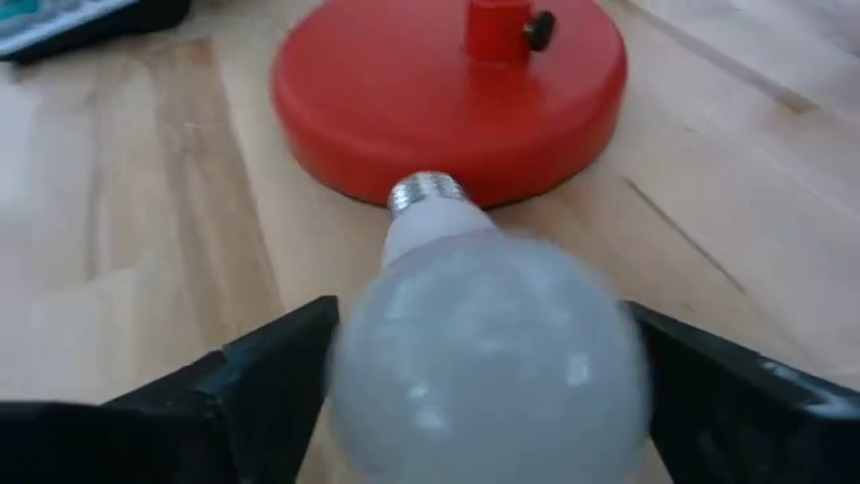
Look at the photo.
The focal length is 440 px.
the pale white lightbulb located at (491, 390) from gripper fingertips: 4 cm.
